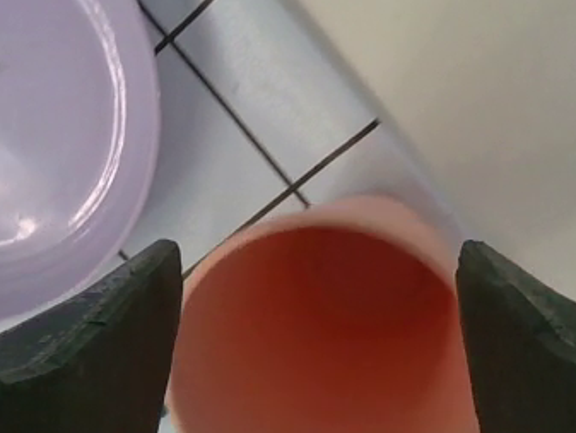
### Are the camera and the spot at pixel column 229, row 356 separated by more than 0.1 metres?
yes

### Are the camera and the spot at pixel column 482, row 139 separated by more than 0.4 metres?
no

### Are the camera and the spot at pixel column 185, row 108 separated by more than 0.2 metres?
yes

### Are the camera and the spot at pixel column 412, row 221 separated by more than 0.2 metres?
yes

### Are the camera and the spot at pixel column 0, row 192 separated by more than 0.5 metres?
no

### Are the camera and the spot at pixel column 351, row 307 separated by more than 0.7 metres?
no

